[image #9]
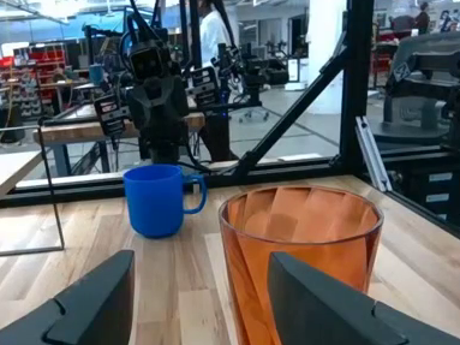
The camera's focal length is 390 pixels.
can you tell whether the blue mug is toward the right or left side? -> left
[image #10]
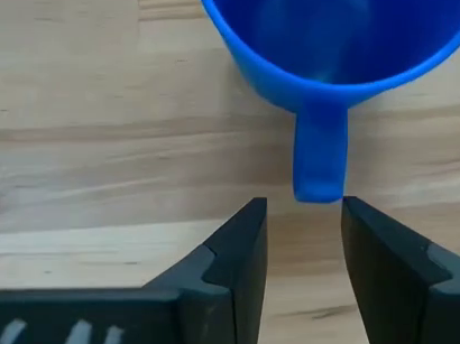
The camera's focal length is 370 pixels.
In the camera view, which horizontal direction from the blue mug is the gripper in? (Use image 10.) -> left
